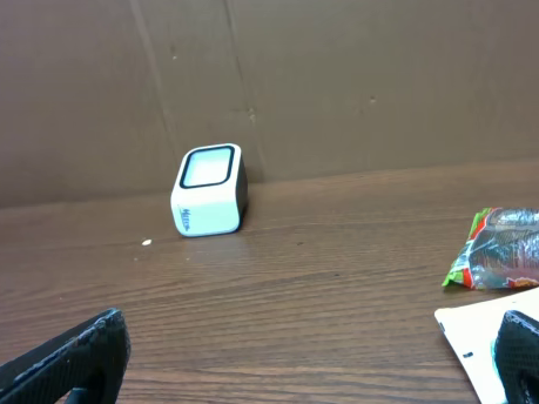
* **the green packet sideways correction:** right 19 cm
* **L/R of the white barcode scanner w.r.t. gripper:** left
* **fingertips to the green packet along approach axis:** 20 cm
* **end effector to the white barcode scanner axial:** 38 cm
